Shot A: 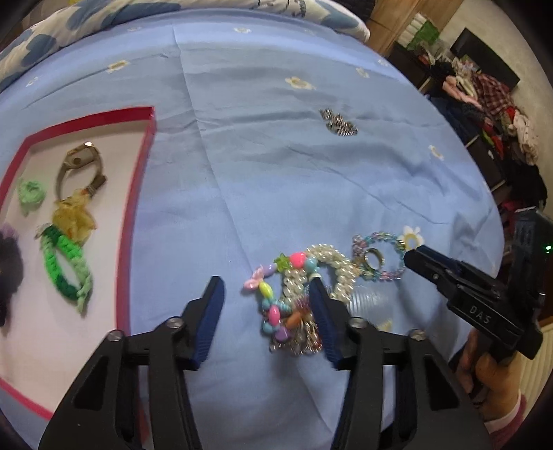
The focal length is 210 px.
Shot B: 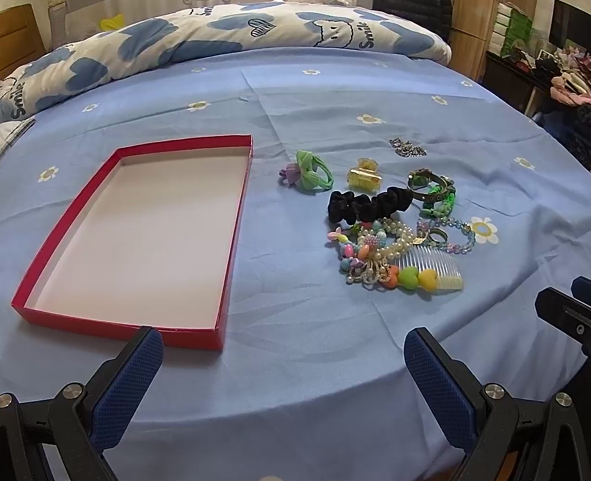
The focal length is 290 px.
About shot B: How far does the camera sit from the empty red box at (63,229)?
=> 24.7 centimetres
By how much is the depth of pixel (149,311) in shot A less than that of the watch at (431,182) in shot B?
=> 23.4 centimetres
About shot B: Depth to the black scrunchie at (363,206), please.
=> 26.7 centimetres
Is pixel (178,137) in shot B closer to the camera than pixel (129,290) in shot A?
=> no
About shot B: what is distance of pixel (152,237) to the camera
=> 26.5 centimetres
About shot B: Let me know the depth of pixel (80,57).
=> 59.7 centimetres
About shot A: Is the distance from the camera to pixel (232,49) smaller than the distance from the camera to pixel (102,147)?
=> no
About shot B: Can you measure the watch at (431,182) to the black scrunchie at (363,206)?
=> 15.5 centimetres
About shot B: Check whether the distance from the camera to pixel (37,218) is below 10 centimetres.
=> no
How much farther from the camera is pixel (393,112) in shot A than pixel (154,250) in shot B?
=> 10.1 centimetres
